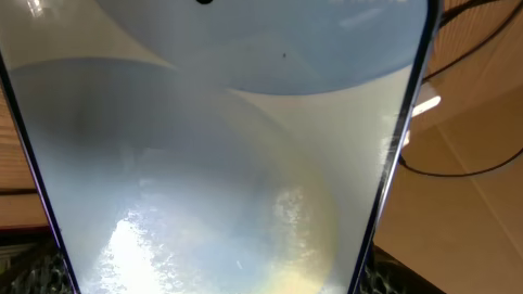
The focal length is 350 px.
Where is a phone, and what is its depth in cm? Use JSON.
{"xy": [211, 71], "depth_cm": 6.1}
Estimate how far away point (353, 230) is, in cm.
8.0
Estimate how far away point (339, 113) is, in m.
0.065
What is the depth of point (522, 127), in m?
0.745
